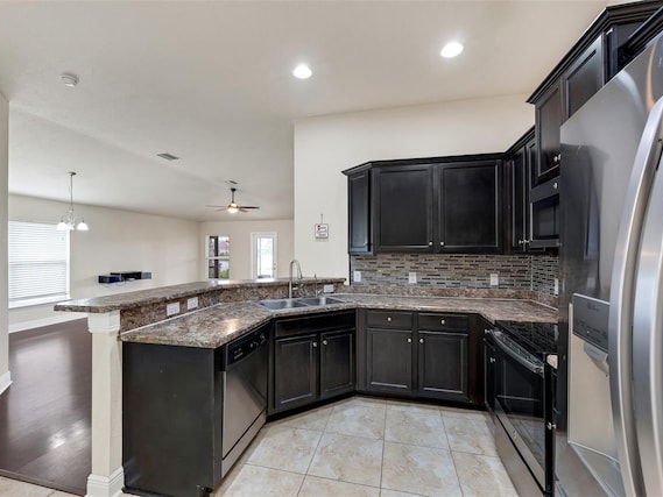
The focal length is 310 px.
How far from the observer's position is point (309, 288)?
3332mm

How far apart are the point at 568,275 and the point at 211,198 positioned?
8.00 meters

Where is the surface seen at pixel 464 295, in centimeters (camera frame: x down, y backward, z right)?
(49, -324, 139)

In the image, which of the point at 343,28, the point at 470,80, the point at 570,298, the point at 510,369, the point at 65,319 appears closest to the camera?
the point at 570,298

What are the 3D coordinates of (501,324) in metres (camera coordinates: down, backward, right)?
(0.52, -2.11, 1.16)

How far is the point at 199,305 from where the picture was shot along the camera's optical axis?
251 centimetres

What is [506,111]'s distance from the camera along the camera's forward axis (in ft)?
10.7

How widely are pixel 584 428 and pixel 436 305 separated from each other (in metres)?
2.01

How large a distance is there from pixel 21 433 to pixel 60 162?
4081 mm

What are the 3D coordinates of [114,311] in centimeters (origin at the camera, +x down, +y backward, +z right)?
(36, -170, -123)

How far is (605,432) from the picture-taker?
748 mm

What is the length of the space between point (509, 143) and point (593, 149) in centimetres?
288

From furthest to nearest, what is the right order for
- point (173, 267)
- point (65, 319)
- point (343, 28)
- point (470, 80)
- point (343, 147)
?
1. point (173, 267)
2. point (65, 319)
3. point (343, 147)
4. point (470, 80)
5. point (343, 28)

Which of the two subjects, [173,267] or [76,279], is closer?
[76,279]

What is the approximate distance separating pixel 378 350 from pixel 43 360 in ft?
14.4

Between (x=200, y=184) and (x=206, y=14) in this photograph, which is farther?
(x=200, y=184)

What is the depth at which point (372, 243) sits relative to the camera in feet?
10.6

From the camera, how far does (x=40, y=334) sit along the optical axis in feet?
17.1

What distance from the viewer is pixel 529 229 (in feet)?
8.24

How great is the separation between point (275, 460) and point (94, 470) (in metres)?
1.04

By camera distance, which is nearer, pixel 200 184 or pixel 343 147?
pixel 343 147

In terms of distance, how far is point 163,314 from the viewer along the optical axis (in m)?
2.10

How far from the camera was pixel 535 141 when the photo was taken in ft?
7.12
